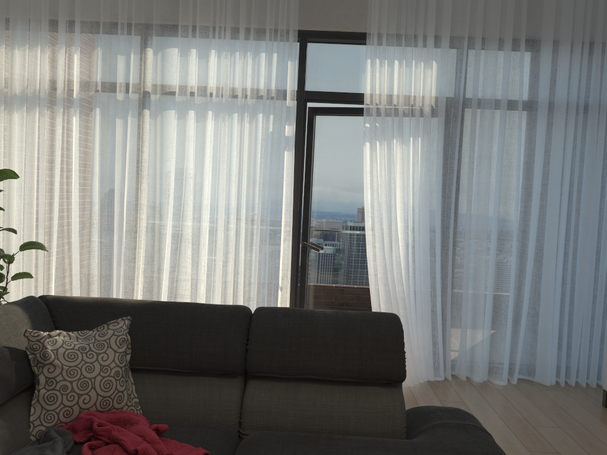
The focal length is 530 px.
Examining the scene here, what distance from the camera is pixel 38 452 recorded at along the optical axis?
159cm

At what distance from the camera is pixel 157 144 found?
374 cm

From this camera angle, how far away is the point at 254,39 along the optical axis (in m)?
3.67

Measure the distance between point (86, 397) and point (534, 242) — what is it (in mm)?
3062

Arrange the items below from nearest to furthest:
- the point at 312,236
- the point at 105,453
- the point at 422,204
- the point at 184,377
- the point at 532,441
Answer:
the point at 105,453 → the point at 184,377 → the point at 532,441 → the point at 422,204 → the point at 312,236

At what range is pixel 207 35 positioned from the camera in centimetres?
367

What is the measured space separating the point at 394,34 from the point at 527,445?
269 centimetres

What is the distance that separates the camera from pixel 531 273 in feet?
12.2

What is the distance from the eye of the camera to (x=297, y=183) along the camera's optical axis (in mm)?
3941

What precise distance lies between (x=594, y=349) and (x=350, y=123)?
2.42 metres

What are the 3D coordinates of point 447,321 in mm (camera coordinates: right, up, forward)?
(1014, -663, 3707)

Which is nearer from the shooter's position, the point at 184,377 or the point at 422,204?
the point at 184,377

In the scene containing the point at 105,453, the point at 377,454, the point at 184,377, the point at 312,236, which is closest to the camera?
the point at 105,453

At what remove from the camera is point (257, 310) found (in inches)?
89.2

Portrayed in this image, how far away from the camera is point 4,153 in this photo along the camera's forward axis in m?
3.78

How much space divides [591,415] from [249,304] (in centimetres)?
236

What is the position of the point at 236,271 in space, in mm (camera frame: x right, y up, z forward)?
(-486, -315, 3798)

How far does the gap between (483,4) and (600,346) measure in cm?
259

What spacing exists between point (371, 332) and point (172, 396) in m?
0.84

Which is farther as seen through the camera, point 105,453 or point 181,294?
point 181,294

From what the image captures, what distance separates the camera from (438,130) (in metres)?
3.64

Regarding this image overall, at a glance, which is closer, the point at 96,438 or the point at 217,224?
the point at 96,438

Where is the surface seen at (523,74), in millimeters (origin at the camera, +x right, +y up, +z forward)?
(1518, 1059, 3634)
